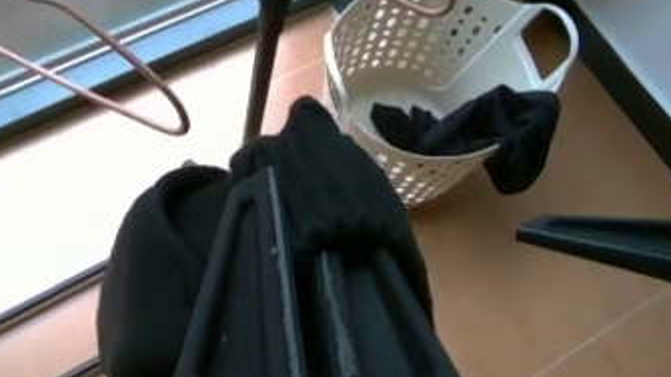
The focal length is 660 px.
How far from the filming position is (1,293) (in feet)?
3.897

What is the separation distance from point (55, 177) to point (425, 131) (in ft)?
2.679

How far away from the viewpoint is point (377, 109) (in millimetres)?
1524

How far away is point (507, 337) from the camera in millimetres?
1394

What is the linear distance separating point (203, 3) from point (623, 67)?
1013mm

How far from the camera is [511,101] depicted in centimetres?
121.7

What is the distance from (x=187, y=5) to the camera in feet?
4.836

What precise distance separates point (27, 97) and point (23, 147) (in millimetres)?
107

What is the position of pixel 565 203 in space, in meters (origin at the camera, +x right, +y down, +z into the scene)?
(0.513, 0.037, 1.563)

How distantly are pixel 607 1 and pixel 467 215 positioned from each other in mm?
635

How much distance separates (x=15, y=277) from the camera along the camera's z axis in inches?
47.50

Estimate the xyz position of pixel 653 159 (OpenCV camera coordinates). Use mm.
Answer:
(746, -66, 1667)

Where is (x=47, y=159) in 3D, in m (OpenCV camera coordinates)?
(-0.614, -0.063, 1.319)

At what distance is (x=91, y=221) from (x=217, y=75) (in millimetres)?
453

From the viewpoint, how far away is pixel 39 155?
1.318 m

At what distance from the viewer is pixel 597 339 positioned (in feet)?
4.712

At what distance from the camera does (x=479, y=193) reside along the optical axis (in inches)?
59.77

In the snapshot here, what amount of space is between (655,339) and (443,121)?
0.652 metres
